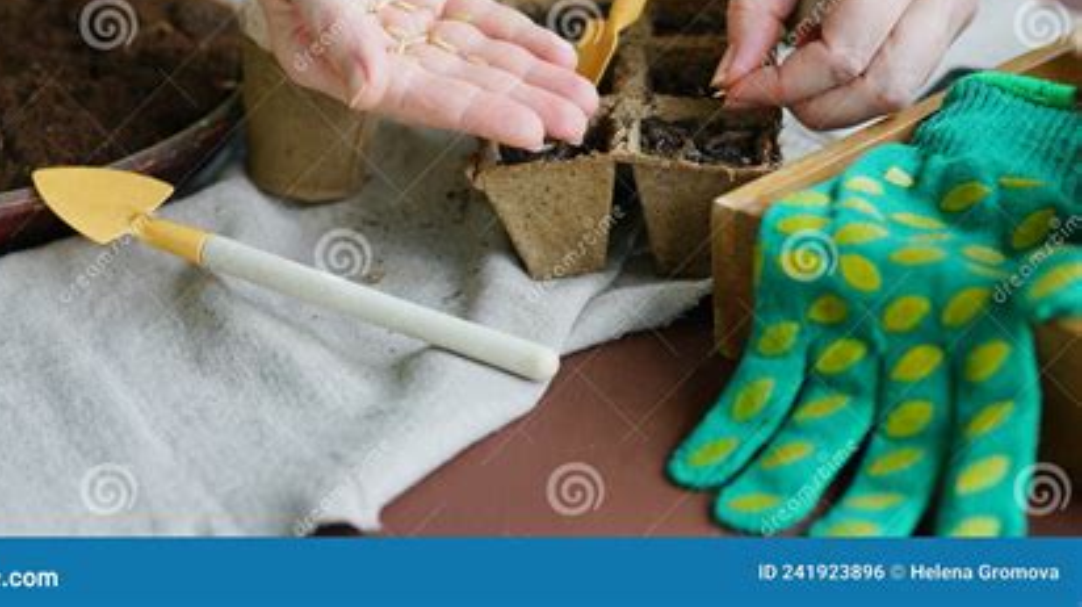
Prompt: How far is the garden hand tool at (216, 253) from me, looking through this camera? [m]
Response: Its depth is about 0.937 m.

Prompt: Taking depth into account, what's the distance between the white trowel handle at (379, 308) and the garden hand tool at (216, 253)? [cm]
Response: roughly 7.9 cm

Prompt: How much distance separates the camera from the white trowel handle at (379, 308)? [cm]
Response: 89.8 cm from the camera.

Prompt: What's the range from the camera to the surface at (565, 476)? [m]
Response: 0.852 m or so.

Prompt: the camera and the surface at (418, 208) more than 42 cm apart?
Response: Yes.

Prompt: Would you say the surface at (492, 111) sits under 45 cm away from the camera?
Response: No.

